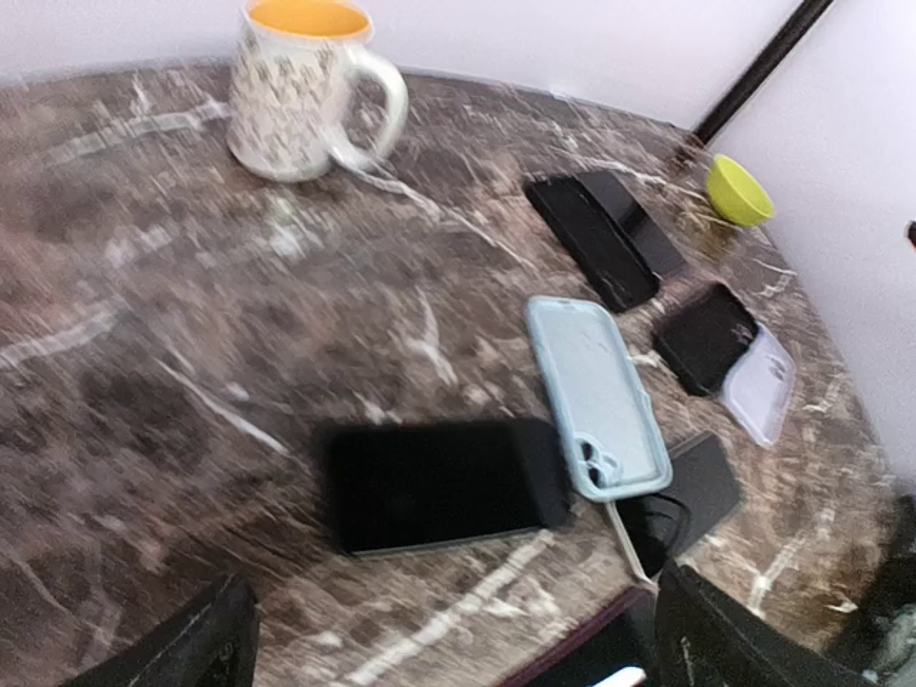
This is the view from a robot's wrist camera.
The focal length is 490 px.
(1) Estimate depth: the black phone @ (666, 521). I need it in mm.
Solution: 303 mm.
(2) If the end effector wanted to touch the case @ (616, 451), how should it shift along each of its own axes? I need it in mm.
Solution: 109 mm to the right; 103 mm down; 192 mm forward.
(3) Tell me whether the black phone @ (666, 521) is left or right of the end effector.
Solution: Right.
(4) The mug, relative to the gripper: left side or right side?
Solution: Left.
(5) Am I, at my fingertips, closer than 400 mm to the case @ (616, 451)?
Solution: Yes.
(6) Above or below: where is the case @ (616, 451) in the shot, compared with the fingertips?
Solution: Above.
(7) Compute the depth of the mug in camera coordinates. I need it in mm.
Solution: 252 mm.
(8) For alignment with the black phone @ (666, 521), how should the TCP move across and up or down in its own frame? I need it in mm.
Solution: 149 mm to the right; 148 mm down.
